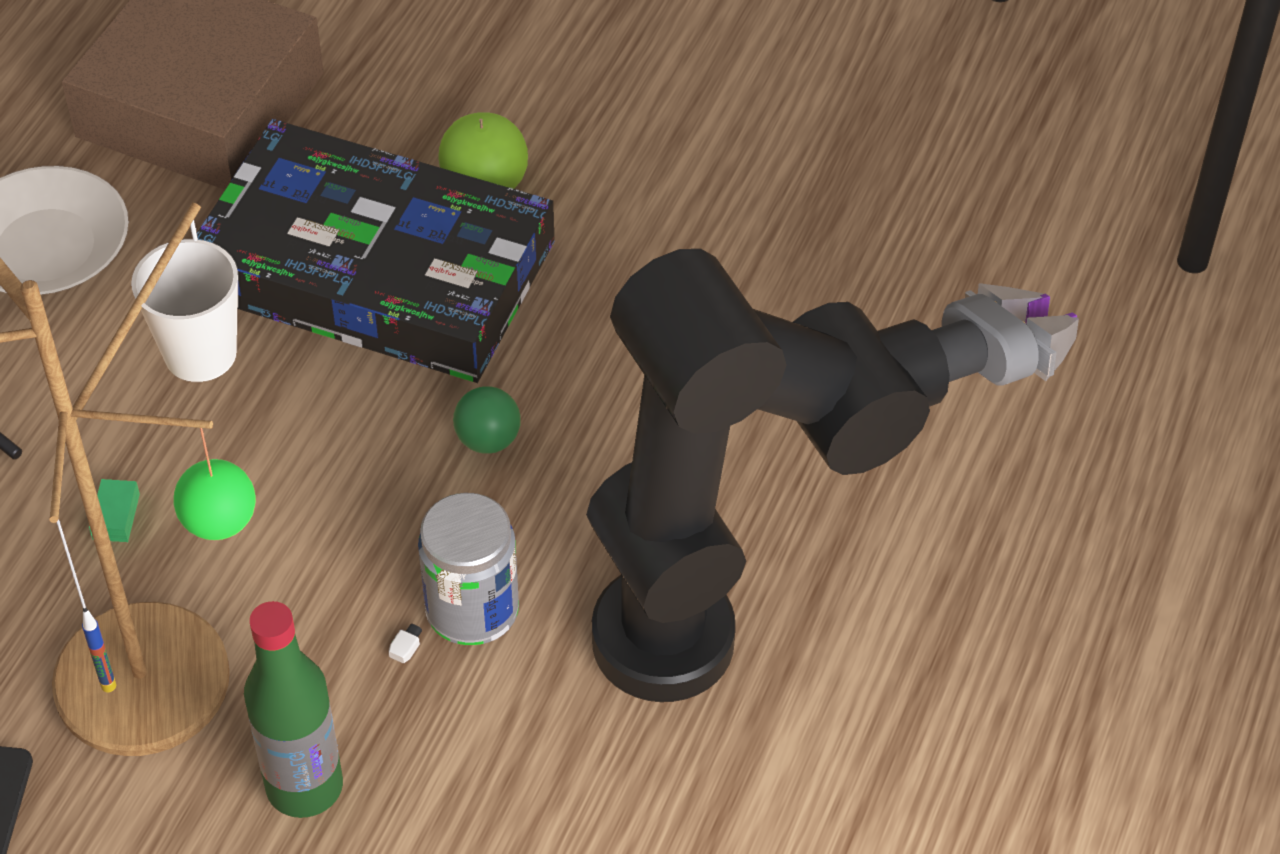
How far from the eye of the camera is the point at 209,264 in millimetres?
1787

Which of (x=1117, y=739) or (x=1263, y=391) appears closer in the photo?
(x=1117, y=739)

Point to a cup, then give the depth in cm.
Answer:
(192, 293), 180.9 cm

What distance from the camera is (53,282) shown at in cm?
223.2

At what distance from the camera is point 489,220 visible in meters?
2.21

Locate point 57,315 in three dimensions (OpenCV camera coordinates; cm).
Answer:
(-51.5, -9.8, 221.8)

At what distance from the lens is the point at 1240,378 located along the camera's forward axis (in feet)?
7.16

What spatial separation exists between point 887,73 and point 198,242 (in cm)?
86.4

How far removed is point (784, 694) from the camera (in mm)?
1986

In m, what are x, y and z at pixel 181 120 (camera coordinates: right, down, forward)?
(-0.413, -0.276, 2.262)

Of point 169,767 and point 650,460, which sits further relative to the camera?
point 169,767

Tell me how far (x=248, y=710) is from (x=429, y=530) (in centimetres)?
21.2

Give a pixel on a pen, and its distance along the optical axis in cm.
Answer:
(98, 652), 175.9 cm

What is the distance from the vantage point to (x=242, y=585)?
80.53 inches

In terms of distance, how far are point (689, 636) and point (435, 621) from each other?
20.6cm

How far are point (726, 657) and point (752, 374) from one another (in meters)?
0.35

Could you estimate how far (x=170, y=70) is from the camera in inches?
90.59

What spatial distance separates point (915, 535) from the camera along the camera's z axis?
2080mm

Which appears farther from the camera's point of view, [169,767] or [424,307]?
[424,307]
